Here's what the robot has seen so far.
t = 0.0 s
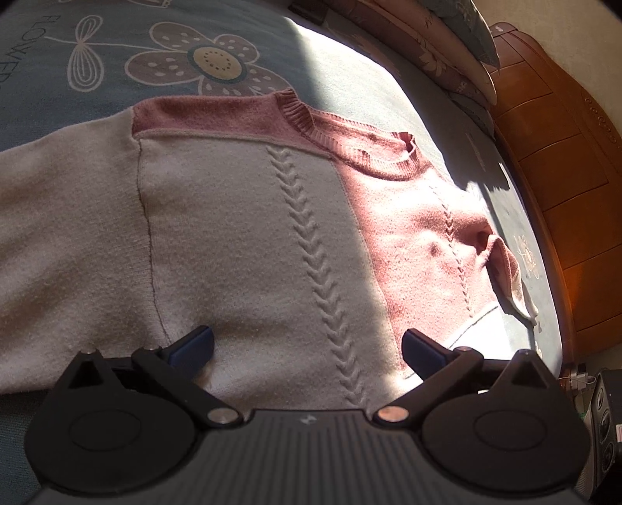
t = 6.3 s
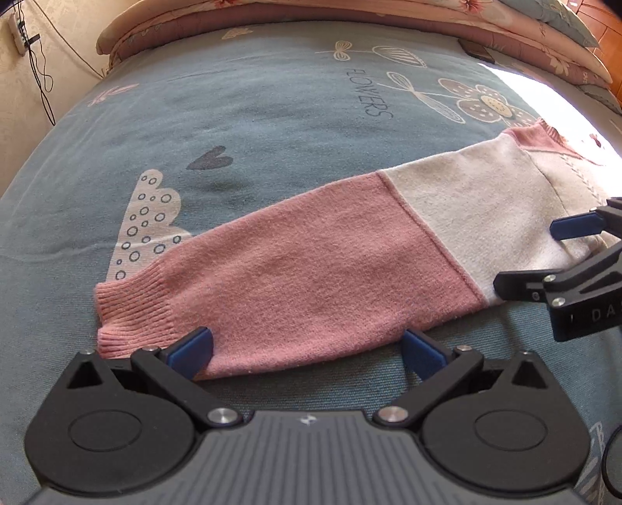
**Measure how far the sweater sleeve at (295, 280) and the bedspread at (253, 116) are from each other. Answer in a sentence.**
Going straight from the sweater sleeve at (295, 280) to the bedspread at (253, 116) covers 19.7 centimetres.

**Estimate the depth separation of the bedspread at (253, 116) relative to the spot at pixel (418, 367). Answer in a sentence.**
The front-to-back separation from the spot at pixel (418, 367) back to the bedspread at (253, 116) is 14.9 centimetres.

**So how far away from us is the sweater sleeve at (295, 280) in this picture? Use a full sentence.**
The camera's distance to the sweater sleeve at (295, 280) comes out to 16.6 centimetres.

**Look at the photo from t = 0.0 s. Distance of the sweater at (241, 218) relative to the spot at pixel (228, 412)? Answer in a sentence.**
Going straight from the spot at pixel (228, 412) to the sweater at (241, 218) covers 13.4 centimetres.

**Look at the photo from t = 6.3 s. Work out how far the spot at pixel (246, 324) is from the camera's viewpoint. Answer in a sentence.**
Along the camera's viewing axis, the spot at pixel (246, 324) is 15.3 centimetres out.

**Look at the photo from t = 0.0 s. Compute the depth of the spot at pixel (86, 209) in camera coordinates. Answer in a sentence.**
The camera depth at the spot at pixel (86, 209) is 11.9 centimetres.

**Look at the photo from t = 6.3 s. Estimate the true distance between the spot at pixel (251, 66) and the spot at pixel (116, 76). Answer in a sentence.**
The spot at pixel (116, 76) lies at a distance from the spot at pixel (251, 66) of about 37.5 centimetres.

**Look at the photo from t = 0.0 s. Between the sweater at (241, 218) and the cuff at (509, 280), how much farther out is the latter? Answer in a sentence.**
With the sweater at (241, 218) set to zero depth, the cuff at (509, 280) sits at 24.5 centimetres.

